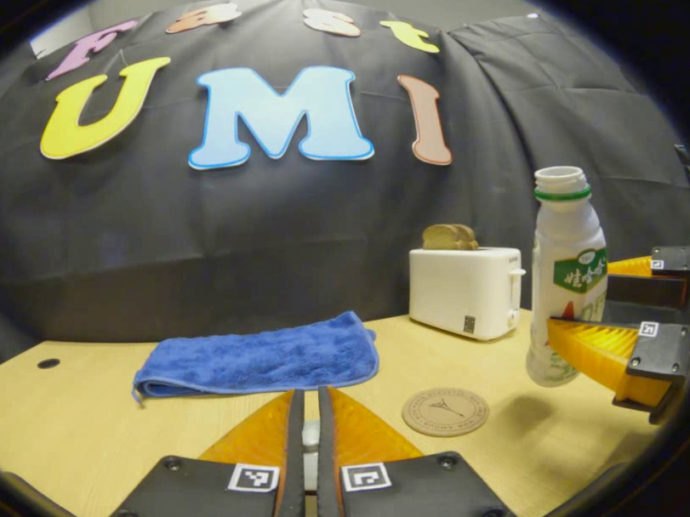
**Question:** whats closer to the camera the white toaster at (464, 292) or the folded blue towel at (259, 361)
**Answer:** The folded blue towel.

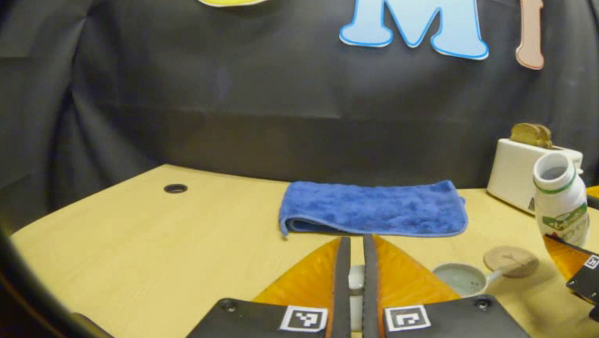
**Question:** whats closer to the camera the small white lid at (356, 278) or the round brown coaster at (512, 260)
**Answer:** The small white lid.

